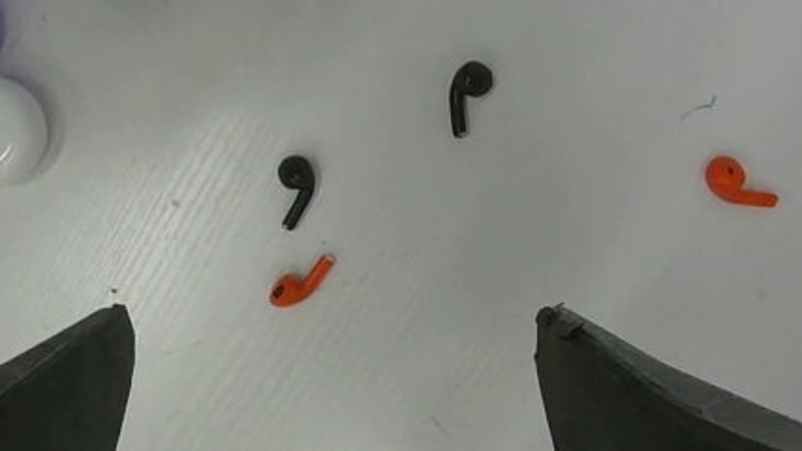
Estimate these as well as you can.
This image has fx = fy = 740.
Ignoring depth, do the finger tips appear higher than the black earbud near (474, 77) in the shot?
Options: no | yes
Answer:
no
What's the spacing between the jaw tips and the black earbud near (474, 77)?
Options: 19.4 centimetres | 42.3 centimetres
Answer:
19.4 centimetres
